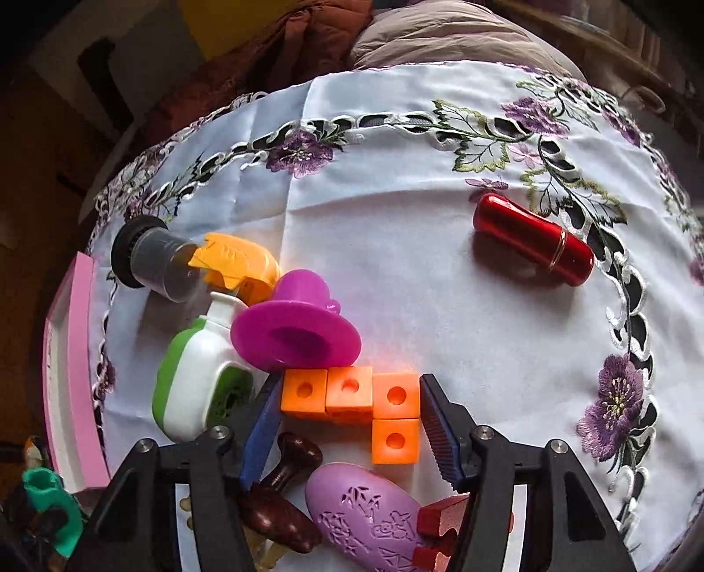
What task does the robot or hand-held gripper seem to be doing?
Picking up orange blocks
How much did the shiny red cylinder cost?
Can't tell from the photo
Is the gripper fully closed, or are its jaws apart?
Its jaws are apart, with something between them.
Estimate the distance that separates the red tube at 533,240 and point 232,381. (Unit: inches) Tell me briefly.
Looks like 6.5 in.
